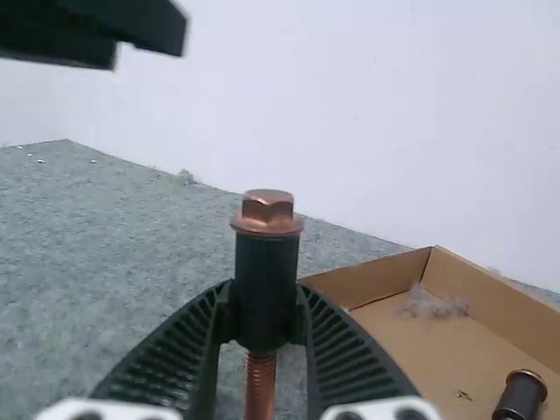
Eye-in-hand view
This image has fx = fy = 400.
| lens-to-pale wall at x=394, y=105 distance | 44.0 centimetres |
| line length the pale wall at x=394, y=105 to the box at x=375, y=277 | 20.8 centimetres |
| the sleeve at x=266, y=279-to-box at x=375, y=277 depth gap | 22.0 centimetres |
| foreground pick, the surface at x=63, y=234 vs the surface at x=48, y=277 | The surface at x=48, y=277 |
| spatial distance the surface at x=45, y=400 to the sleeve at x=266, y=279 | 18.7 centimetres |
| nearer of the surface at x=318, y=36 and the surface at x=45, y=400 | The surface at x=45, y=400 |
